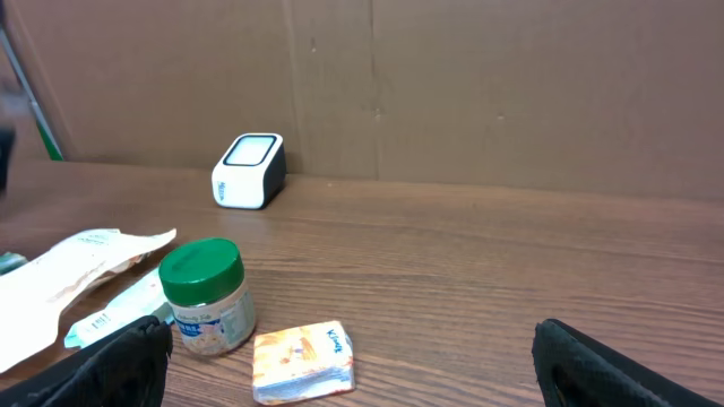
(1) Would a 0.1 metres advance of the TCP along its approach vector fall short of the jar at (205, 283)?
Solution: Yes
(2) Would a 0.5 metres advance of the TCP along its approach vector fall short of the pale green packet at (141, 301)?
Solution: No
(3) What lateral correction lines the TCP up with the pale green packet at (141, 301), in metres? Round it.
Solution: Left: 0.21 metres
